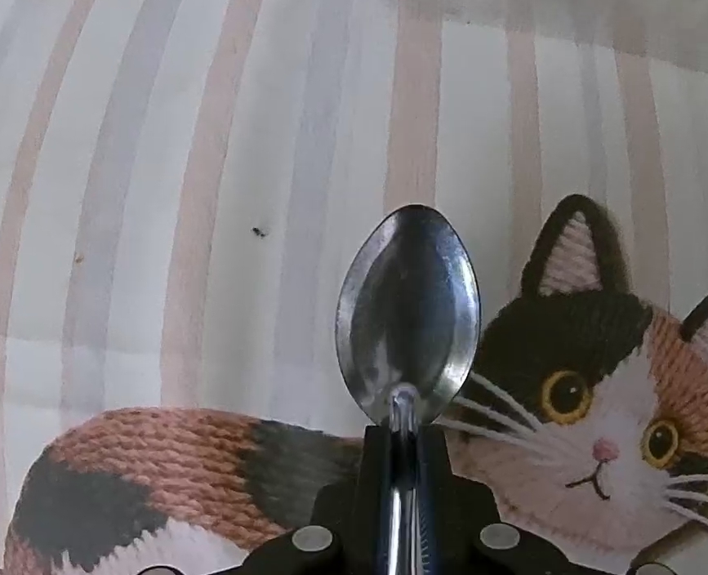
When you look at this photo, can you tell me which of the two, point [115, 64] or point [111, 537], is positioned farther away from the camera that took it? Tell me briefly. Comparing point [115, 64] with point [111, 537], the object at greater depth is point [115, 64].
If I'm looking through this camera, how far away is point [541, 278]? Tell me briefly. Point [541, 278] is at a depth of 14.3 centimetres.
Where in the image can you see the metal spoon? [408, 310]
Find the cat-print mat. Give the pixel, then the depth in centimeters. [600, 392], 13.5 centimetres
